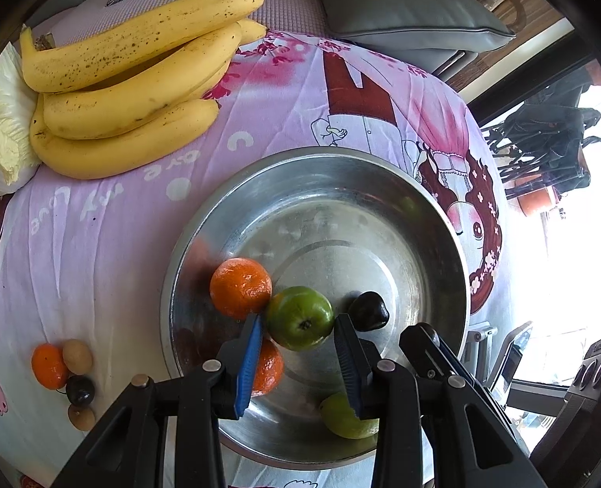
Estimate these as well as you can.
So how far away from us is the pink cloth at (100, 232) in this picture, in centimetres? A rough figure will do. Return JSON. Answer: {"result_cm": 14}
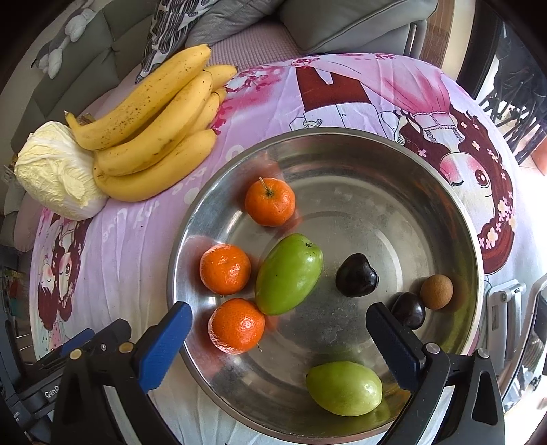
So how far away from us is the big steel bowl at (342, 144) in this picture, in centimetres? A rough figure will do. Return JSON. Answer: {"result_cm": 15}
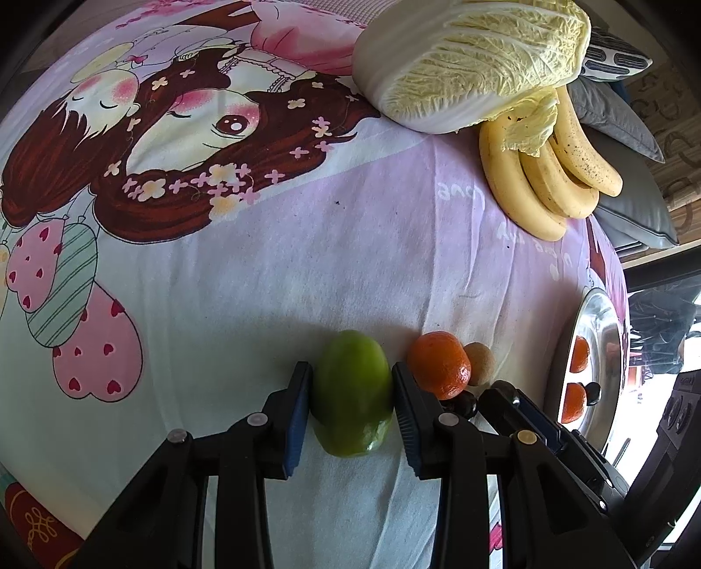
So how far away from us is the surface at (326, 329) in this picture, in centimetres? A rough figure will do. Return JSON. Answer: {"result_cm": 13}
